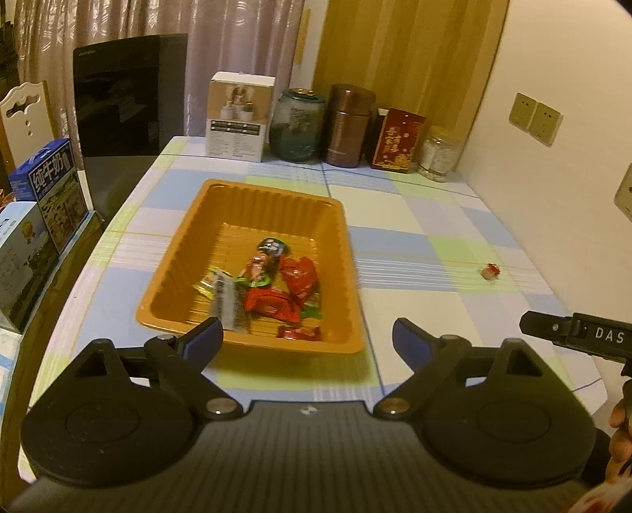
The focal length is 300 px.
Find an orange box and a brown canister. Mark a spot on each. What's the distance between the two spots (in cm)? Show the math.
Orange box: pixel (229, 218), depth ≈ 44.7 cm
Brown canister: pixel (350, 107), depth ≈ 61.1 cm
Difference in the image plane ≈ 34.9 cm
Depth difference = 61.1 - 44.7 = 16.4 cm
Straight-line distance = √(difference in the image plane² + depth difference²) = √(34.9² + 16.4²) = 38.6 cm
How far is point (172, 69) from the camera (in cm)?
71.1
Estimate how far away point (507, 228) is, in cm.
62.8
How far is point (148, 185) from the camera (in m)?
0.498
